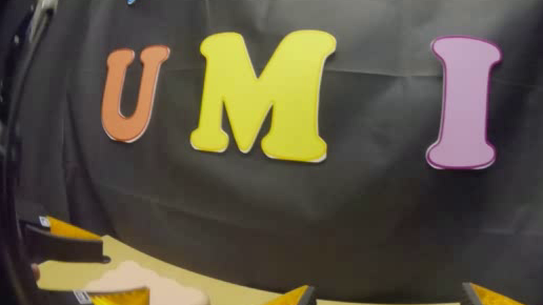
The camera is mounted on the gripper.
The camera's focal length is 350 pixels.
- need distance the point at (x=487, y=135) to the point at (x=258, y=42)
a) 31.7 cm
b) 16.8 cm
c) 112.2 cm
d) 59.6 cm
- d
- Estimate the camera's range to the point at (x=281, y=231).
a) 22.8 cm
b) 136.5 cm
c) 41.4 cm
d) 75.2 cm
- d
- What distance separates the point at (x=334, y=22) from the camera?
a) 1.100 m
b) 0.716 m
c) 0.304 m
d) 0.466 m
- b
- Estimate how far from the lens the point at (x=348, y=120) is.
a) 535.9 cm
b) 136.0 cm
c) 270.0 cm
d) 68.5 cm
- d
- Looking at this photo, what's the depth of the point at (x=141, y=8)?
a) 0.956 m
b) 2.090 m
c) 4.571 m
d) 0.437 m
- a
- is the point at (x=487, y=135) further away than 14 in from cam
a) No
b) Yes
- b
